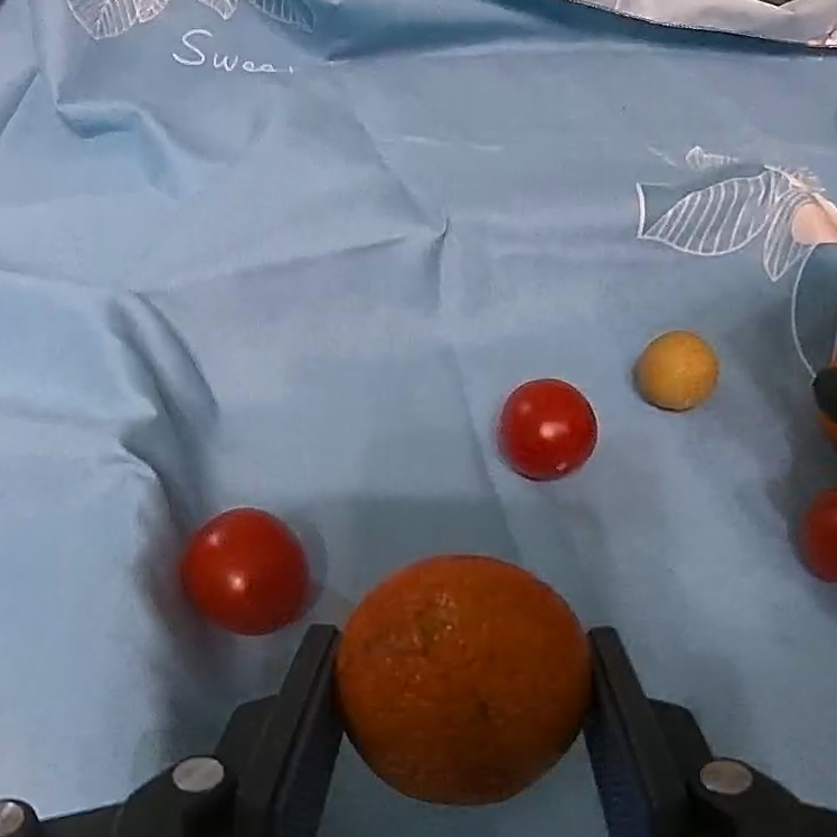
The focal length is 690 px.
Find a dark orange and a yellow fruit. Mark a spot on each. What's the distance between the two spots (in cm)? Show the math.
Dark orange: at (466, 662), depth ≈ 9.3 cm
Yellow fruit: at (677, 369), depth ≈ 21.5 cm
Gap in the image plane ≈ 9.1 cm
Depth gap = 21.5 - 9.3 = 12.2 cm
Distance = √(gap in the image plane² + depth gap²) = √(9.1² + 12.2²) = 15.2 cm
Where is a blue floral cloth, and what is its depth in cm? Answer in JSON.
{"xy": [235, 208], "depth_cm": 23.6}
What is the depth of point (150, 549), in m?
0.147
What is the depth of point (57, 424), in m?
0.162
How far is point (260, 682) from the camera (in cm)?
15.8
